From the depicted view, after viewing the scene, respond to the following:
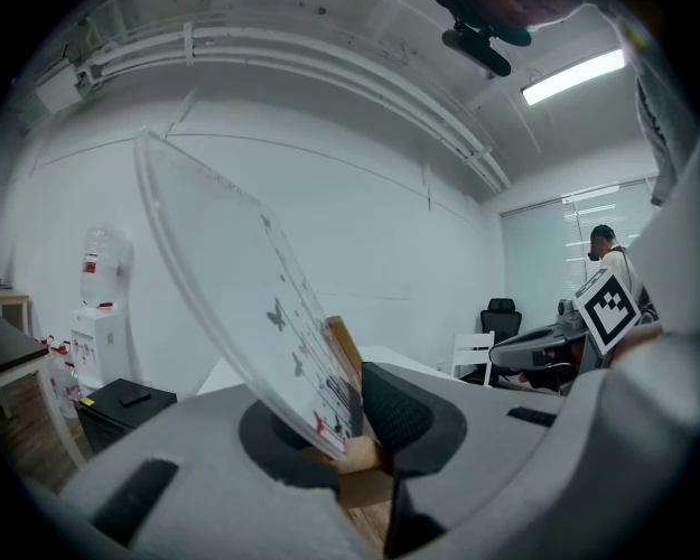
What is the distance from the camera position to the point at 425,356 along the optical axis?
1.514 metres

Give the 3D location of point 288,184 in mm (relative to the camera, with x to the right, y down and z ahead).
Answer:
(-435, -682, 1069)

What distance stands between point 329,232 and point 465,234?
1.843 metres

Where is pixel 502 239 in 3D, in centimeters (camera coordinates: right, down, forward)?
(221.5, -60.0, 194.6)

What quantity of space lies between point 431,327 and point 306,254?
1.362m

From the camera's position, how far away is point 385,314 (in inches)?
52.58

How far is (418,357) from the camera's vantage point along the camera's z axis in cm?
147.1

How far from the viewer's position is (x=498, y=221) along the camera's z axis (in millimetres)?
1983

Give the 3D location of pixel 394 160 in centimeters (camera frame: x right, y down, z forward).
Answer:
(46.6, -124.1, 151.9)

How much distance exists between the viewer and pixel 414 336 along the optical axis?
1.460 m

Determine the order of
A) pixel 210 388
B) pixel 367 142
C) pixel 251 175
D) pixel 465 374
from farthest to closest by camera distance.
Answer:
pixel 465 374 > pixel 367 142 > pixel 251 175 > pixel 210 388

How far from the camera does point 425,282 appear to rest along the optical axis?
5.075 ft

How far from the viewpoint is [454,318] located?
5.682 feet

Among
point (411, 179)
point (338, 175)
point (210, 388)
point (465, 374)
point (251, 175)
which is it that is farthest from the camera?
point (465, 374)

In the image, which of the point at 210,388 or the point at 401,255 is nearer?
the point at 210,388

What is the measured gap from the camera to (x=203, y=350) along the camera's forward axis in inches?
31.14

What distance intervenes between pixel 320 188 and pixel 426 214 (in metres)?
1.113

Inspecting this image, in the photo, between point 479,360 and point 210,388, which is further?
point 479,360

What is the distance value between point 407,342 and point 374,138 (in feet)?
6.668

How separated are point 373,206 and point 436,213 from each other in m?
0.852

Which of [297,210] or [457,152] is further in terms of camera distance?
[457,152]

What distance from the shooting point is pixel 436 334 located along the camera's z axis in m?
1.591

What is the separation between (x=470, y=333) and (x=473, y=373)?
0.639 m
